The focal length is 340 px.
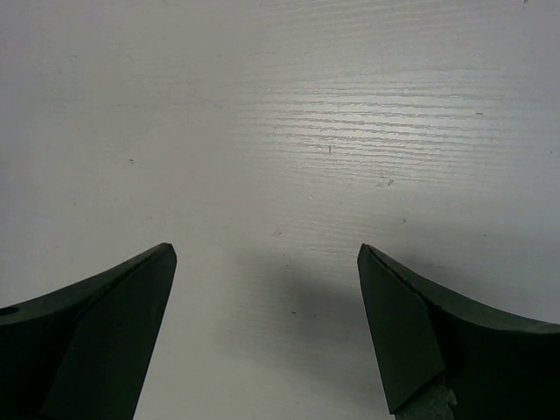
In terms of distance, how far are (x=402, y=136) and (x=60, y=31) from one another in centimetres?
27.8

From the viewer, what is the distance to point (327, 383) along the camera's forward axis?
0.219 metres

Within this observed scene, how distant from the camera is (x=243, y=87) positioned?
22.3 cm

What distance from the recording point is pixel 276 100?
0.709 feet

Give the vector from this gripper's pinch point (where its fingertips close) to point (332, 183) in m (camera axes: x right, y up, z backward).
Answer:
(0.038, 0.036, -0.059)

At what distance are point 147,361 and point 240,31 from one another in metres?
0.199

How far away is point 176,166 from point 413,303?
0.198 meters

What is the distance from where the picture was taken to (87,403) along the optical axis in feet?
0.275

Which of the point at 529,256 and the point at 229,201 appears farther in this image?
the point at 229,201

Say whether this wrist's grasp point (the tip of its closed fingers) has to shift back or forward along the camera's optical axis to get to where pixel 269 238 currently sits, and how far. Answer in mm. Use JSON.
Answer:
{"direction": "forward", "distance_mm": 76}

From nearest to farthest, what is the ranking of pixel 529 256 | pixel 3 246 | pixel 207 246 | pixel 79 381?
pixel 79 381, pixel 529 256, pixel 207 246, pixel 3 246

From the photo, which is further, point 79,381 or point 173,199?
point 173,199

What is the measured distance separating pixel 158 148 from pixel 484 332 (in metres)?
0.237

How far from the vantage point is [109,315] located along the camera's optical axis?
0.308 ft

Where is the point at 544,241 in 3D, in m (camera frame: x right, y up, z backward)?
(0.135, -0.013, -0.173)

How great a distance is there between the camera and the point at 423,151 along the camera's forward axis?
0.622 ft

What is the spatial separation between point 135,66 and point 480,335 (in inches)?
10.71

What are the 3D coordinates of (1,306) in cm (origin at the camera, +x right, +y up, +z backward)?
(-26.9, -8.8, -32.7)

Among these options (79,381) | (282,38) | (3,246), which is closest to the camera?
(79,381)

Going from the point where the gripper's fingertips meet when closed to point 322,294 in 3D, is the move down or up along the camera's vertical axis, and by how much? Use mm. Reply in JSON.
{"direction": "down", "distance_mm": 33}

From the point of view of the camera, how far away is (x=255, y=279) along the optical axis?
0.758 ft

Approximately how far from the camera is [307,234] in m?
0.216

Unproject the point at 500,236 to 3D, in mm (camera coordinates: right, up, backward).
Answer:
(117, -11, -179)

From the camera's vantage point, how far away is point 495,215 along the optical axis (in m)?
0.180

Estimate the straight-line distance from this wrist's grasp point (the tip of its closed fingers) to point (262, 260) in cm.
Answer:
8.0

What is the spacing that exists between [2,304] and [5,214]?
0.287 ft

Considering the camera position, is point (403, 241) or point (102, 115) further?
point (102, 115)
